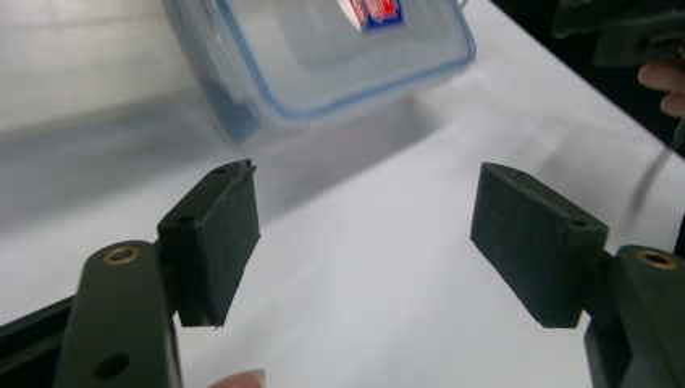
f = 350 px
The camera's distance to the point at column 588, row 290 comes out to 7.5 cm.
Between the point at column 249, row 62 and the point at column 588, row 290, the distance is 14.8 cm.
When the point at column 396, row 50 and the point at column 204, row 236 are compared by distance to the camera, the closer is the point at column 204, row 236.
Measured from the camera, the point at column 254, row 325 is 16.1 cm away.
